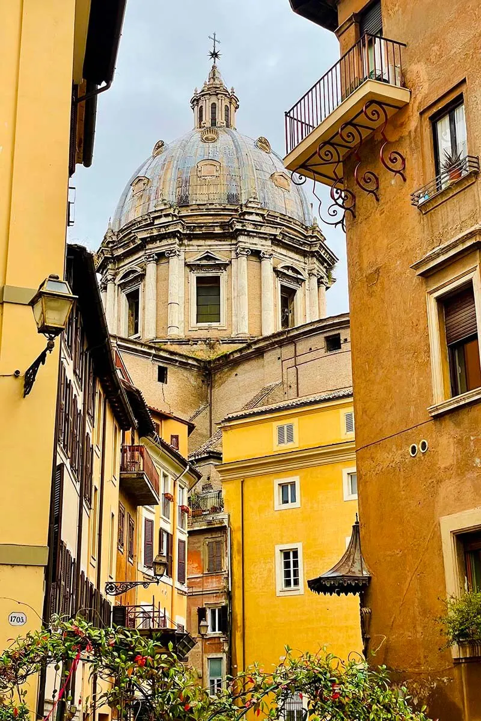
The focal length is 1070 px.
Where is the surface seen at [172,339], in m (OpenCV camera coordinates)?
(-4.45, -1.35, 69.94)

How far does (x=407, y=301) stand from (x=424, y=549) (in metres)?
3.77

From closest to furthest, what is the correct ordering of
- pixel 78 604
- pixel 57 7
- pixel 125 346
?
pixel 57 7 → pixel 78 604 → pixel 125 346

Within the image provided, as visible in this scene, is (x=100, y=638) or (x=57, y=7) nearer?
(x=100, y=638)

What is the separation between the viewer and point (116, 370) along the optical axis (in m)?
28.2

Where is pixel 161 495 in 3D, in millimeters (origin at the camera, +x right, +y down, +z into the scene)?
(-2955, 5045, 40125)

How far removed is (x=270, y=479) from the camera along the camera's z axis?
140 feet

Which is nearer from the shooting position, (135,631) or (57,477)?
(135,631)

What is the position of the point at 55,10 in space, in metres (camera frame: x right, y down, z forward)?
(-2.56, -4.84, 14.85)

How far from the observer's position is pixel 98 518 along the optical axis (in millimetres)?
26812

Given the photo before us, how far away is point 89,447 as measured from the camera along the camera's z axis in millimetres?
24891

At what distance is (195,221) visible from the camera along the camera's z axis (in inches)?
2884

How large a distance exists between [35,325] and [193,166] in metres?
65.7

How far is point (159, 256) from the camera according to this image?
240 ft

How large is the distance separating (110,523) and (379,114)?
15940 mm

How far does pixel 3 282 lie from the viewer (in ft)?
44.2

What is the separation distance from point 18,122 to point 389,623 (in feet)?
28.3

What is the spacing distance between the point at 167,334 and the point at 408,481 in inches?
2199

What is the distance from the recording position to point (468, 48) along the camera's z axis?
627 inches

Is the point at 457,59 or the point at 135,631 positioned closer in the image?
the point at 135,631

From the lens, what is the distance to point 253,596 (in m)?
41.4

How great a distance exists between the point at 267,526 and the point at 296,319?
33.8m

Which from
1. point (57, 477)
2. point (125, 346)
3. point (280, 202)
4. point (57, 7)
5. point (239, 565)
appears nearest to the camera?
point (57, 7)
